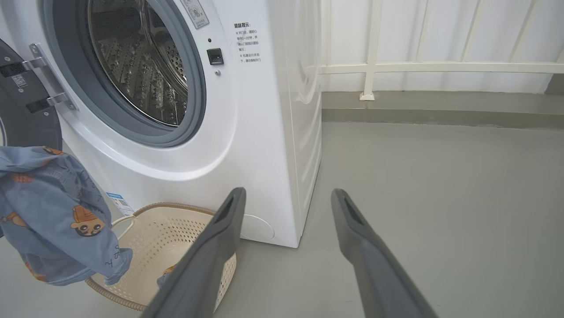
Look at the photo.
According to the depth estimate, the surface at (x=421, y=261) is 45.8cm from the camera.
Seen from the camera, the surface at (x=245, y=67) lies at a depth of 28.4cm.
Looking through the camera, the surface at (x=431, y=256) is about 46.5cm away.
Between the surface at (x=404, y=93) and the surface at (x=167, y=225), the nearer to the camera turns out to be the surface at (x=167, y=225).
